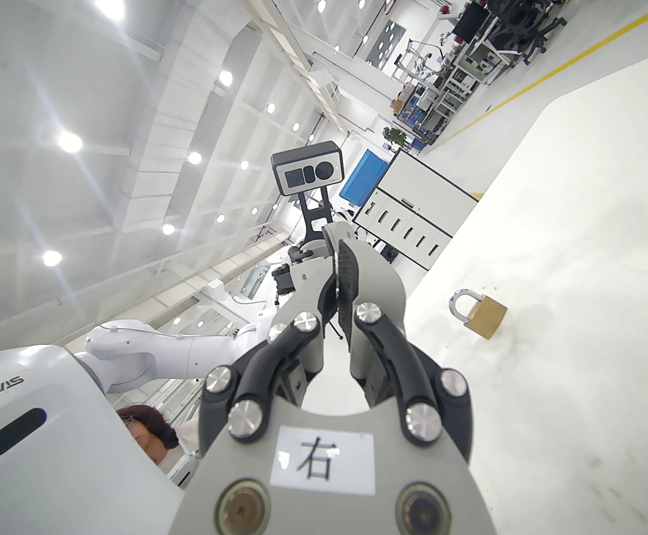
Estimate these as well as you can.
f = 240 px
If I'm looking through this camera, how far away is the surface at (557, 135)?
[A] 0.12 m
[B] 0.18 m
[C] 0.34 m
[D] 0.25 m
C
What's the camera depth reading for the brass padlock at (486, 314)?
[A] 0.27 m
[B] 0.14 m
A
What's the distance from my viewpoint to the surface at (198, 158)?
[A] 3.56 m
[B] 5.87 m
A
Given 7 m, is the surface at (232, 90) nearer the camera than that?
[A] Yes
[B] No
A
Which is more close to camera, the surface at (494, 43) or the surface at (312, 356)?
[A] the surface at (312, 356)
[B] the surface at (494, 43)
A
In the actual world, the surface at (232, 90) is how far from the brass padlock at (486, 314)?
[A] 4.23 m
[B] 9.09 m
A
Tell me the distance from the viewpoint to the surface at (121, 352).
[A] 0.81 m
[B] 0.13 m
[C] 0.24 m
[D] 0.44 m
D
